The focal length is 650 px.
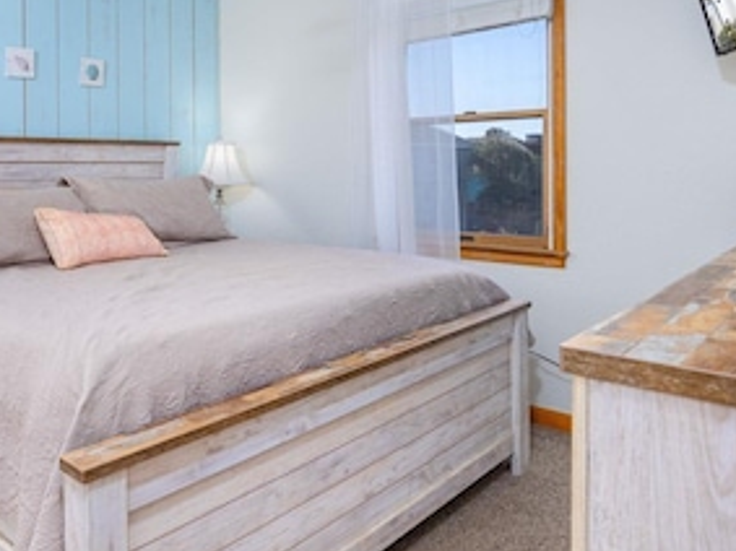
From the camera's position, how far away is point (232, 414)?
1518 mm

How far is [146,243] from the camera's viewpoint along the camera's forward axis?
2654 millimetres

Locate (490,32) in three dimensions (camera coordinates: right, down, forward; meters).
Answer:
(0.58, -1.25, 3.40)

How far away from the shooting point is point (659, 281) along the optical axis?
3.16 m

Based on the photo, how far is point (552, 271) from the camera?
3.37 m

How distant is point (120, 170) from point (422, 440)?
229cm

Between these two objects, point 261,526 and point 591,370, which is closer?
point 591,370

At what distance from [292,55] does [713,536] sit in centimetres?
358

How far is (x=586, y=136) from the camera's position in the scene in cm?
318

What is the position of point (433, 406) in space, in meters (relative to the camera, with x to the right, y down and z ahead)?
(0.17, 0.41, 2.33)

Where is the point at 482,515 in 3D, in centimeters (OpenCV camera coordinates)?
(34, 79, 254)

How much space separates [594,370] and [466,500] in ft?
6.38

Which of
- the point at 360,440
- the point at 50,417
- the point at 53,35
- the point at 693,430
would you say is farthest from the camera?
the point at 53,35

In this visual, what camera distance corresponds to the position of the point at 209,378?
5.09 ft

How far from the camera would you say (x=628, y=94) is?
10.1 ft

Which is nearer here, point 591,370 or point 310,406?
point 591,370

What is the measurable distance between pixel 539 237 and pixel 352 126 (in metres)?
1.08

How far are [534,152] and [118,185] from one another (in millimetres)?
2045

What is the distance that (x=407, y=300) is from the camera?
2.26 metres

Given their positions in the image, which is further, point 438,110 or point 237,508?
point 438,110

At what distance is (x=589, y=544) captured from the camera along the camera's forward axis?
857 millimetres

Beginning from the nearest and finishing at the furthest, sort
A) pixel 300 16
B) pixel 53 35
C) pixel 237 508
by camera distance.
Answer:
pixel 237 508 → pixel 53 35 → pixel 300 16

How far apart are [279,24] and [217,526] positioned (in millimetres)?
3201
